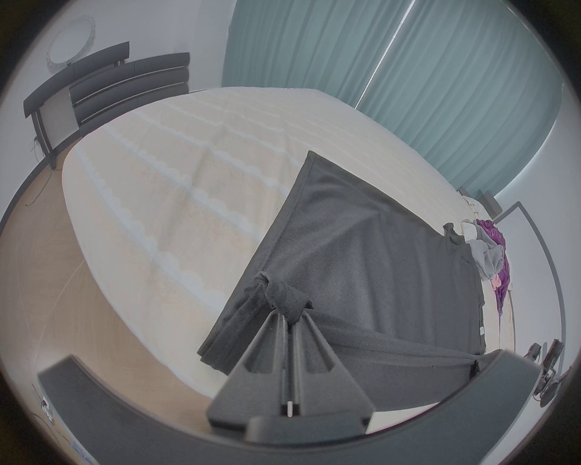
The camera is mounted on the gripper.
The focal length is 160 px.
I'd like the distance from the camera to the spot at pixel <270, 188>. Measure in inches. Estimated at 7.8 inches.
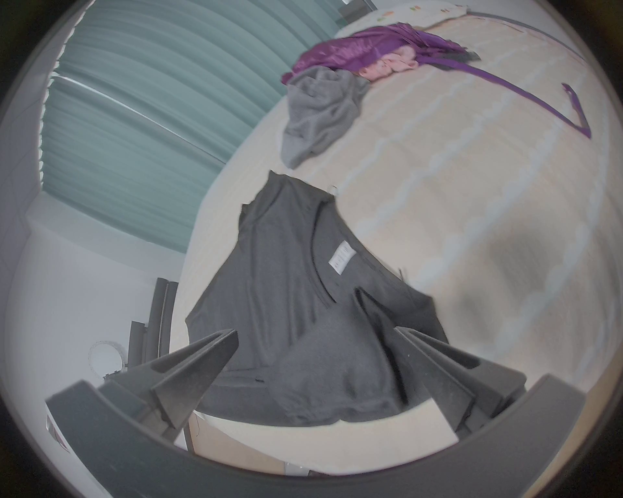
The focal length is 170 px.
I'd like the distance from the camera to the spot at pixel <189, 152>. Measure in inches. Estimated at 46.1 inches.
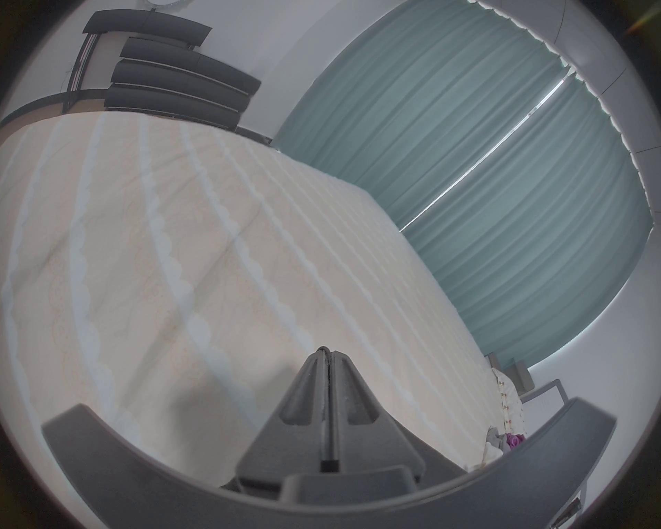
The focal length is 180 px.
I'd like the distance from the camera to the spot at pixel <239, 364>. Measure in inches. Estimated at 4.5 inches.
